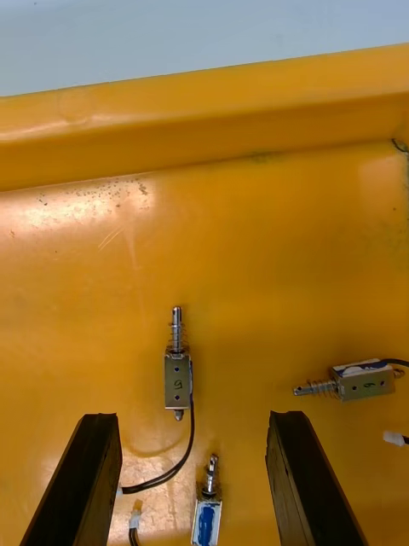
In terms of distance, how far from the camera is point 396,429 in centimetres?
19.6

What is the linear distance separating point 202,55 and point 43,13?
0.08 metres

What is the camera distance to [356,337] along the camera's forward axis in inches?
7.45

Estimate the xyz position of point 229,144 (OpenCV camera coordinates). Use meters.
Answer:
(0.015, -0.053, 0.149)

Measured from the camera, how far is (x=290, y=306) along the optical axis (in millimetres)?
187

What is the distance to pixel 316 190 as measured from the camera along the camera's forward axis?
180 millimetres

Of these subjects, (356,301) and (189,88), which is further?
(356,301)

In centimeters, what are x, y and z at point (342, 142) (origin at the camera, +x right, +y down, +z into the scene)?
(7.5, -6.3, 17.2)

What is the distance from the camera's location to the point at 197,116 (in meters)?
0.11

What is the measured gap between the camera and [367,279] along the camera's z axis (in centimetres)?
18.6

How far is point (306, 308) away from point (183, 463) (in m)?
0.12

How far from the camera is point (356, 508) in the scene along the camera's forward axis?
0.20 metres

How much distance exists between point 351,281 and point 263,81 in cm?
12.2

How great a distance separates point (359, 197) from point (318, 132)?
51 millimetres

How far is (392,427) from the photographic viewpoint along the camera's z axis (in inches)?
7.72

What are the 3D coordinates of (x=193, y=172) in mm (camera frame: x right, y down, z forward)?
(-1, -49, 177)

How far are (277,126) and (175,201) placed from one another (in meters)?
0.07

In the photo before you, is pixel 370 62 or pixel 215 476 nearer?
pixel 370 62

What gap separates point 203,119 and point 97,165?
0.06 meters

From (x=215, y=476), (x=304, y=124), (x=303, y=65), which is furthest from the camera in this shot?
(x=215, y=476)

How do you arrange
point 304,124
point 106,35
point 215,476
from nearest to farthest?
point 304,124, point 106,35, point 215,476

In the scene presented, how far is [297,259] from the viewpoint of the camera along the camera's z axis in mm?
184

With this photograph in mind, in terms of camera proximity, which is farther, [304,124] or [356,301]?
[356,301]
